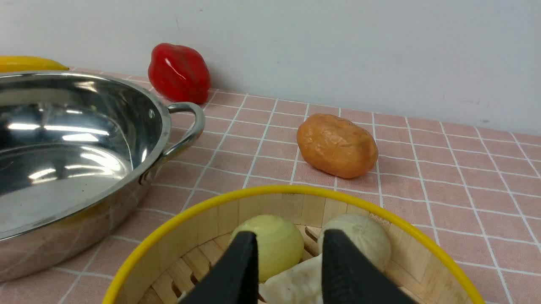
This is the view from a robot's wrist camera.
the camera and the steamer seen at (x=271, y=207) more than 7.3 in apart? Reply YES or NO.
YES
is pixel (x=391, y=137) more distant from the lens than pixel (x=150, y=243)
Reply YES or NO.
YES
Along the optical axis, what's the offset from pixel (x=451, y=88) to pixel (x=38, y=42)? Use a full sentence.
The front-to-back separation from pixel (x=451, y=88) back to pixel (x=38, y=42) is 3.5 in.
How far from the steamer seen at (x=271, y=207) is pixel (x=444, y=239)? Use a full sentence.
Going straight from pixel (x=444, y=239) to the steamer seen at (x=271, y=207) covers 6.5 in.
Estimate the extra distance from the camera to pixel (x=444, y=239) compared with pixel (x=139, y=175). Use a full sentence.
The front-to-back separation from pixel (x=139, y=175) back to pixel (x=444, y=239) is 2.2 in.
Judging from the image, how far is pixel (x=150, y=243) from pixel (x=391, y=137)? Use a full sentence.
Pixel (x=150, y=243) and pixel (x=391, y=137) sit about 14.0 in from each other.
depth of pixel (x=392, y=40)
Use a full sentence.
Relative to the camera, pixel (x=392, y=40) sits at a depth of 20.4 in.
